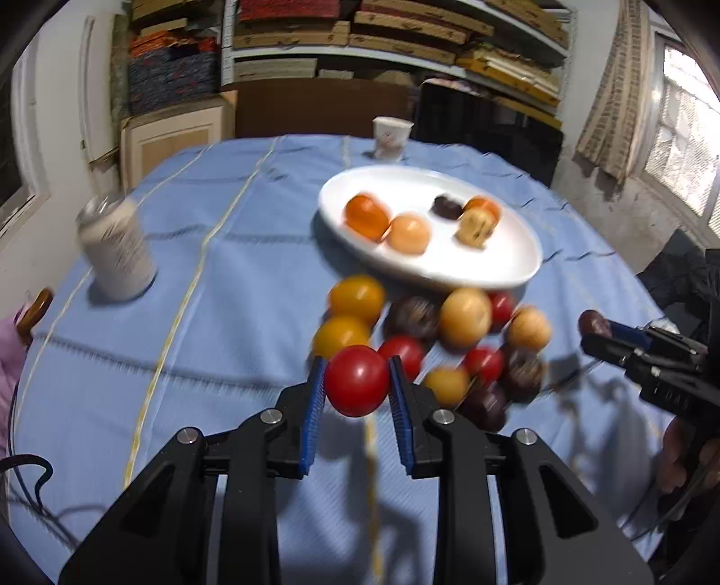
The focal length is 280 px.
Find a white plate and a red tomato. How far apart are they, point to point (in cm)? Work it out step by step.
White plate: at (511, 258), depth ≈ 27.9 cm
Red tomato: at (358, 374), depth ≈ 10.4 cm
Gap across the image ≈ 19.1 cm
Depth gap = 27.9 − 10.4 = 17.5 cm
Distance = √(gap across the image² + depth gap²) = √(19.1² + 17.5²) = 25.9 cm
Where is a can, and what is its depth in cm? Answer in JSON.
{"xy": [118, 273], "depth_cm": 17.0}
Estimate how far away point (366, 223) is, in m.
0.246
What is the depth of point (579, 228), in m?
0.394
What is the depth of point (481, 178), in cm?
50.9
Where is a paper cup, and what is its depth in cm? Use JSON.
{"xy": [391, 131], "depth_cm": 43.7}
